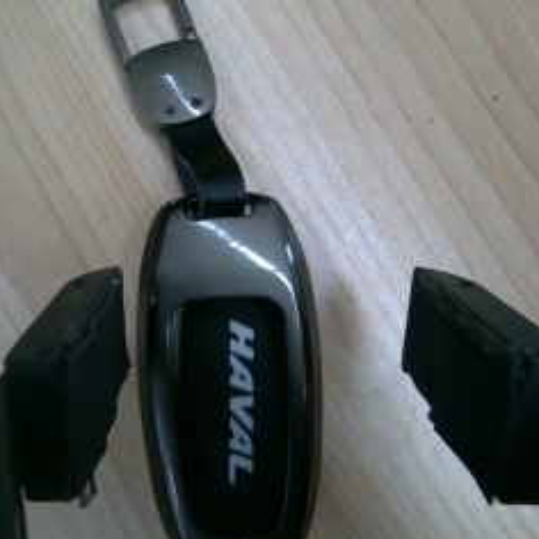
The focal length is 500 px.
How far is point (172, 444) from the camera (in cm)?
11.1
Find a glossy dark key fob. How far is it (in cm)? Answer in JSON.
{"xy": [229, 327], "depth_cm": 11.1}
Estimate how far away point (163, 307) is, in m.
0.109
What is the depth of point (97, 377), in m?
0.079
